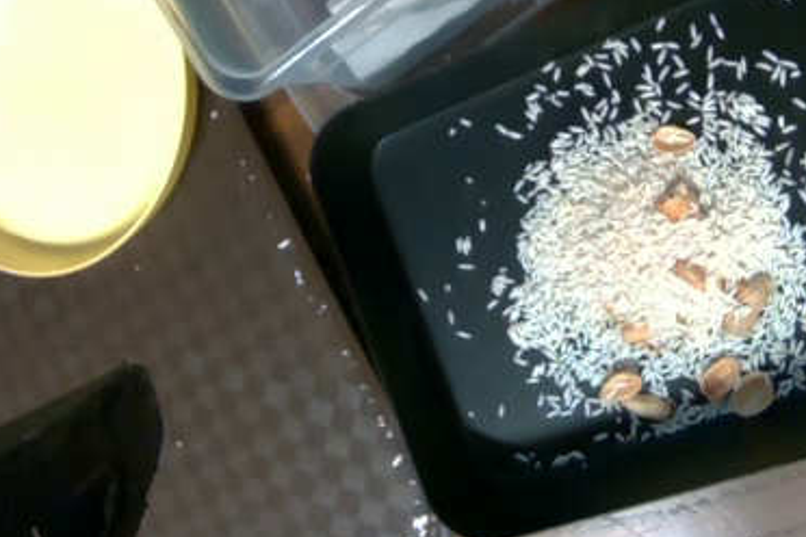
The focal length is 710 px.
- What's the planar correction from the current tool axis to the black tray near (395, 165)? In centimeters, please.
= left 4.9, then down 6.2
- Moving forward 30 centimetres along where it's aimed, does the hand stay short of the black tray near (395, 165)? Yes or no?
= No
